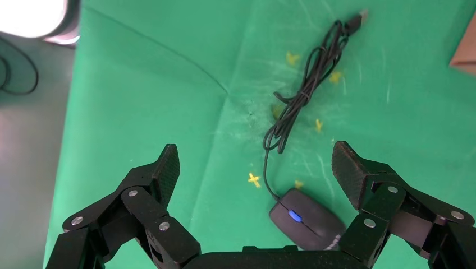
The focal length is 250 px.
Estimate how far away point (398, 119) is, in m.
0.30
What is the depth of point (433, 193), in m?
0.34
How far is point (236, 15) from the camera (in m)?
0.25
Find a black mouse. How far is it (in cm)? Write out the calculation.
Location: (306, 220)
Edges: (293, 241), (323, 206)
Span in the image = √((323 − 293)² + (241 − 206)²) = 46 px
True span ≈ 5.9 cm
Depth = focal length × true span ÷ span in the image = 250 × 5.9 ÷ 46 = 32.1 cm
